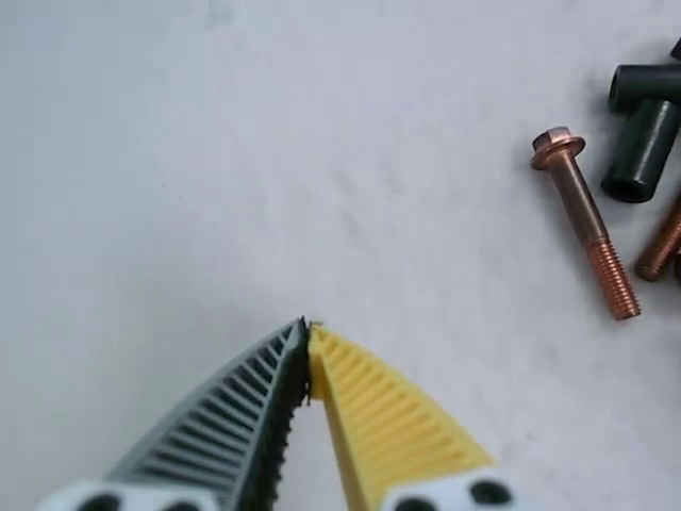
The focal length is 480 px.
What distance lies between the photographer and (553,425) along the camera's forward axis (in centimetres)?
16.6

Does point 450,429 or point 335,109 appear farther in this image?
point 335,109

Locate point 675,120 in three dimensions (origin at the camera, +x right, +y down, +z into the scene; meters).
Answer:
(0.120, -0.049, 0.173)

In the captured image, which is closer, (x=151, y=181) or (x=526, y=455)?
(x=526, y=455)

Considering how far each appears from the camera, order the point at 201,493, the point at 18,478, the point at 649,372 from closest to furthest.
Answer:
the point at 201,493, the point at 649,372, the point at 18,478

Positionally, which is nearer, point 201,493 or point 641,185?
point 201,493

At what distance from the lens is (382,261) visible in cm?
20.5

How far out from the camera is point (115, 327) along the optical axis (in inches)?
9.23

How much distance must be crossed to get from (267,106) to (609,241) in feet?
0.564

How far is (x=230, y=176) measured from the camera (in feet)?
0.801

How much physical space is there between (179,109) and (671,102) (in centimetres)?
23.3

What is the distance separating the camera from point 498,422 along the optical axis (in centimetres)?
17.1

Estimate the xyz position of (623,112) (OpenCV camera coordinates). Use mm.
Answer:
(108, -56, 186)

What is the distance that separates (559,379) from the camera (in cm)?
17.0

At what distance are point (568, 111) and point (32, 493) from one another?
0.289m

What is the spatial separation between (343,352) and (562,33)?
184 mm

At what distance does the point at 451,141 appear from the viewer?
21.3cm

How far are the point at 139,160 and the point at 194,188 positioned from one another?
4.4 centimetres

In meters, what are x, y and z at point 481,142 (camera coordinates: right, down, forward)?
(0.061, -0.050, 0.208)

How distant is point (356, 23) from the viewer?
25.0 cm

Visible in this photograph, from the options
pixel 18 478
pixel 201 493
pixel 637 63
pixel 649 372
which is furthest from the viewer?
pixel 18 478

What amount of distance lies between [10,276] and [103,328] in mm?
77

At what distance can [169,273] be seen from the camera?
9.28 inches
